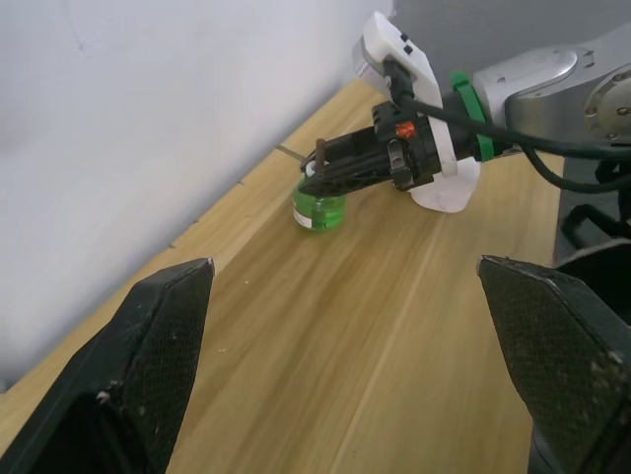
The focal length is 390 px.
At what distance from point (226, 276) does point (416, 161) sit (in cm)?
16.7

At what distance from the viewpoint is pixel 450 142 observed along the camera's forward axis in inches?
9.61

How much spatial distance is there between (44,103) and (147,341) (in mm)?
197

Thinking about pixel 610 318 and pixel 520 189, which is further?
pixel 520 189

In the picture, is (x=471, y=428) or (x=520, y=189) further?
(x=520, y=189)

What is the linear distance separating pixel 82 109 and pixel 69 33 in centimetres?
3.9

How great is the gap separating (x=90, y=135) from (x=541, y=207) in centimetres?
39.3

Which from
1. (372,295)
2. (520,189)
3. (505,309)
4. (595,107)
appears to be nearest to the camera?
(505,309)

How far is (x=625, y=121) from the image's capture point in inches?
8.39

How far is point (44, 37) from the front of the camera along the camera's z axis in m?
0.190

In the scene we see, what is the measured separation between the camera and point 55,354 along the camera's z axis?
256 millimetres

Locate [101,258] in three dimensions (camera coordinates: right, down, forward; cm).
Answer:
(-14.9, 1.6, 27.0)

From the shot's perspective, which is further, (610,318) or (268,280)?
(268,280)

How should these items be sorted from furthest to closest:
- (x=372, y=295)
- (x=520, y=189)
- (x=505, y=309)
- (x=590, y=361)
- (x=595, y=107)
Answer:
(x=520, y=189), (x=372, y=295), (x=595, y=107), (x=505, y=309), (x=590, y=361)

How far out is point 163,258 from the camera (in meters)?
0.315

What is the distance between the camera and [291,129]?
45.7 cm

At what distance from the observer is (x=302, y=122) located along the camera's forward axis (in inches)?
18.57

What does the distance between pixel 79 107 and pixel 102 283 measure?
12.5 cm

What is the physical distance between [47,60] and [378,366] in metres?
0.259

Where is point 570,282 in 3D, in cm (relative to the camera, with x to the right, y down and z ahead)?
(5.0, 0.9, 7.5)

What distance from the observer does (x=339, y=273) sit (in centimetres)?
31.6

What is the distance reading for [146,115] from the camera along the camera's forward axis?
0.263 metres

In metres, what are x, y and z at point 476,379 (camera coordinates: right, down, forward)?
(0.108, 0.096, 0.255)
